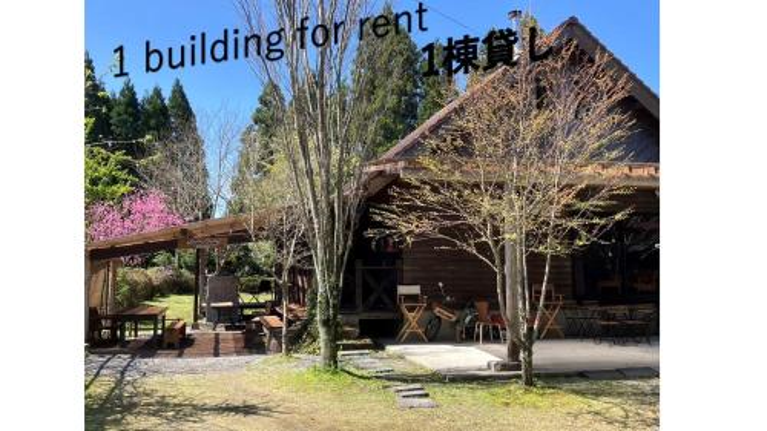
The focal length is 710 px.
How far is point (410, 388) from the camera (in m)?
7.164
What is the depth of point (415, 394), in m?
6.891
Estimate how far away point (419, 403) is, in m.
6.559
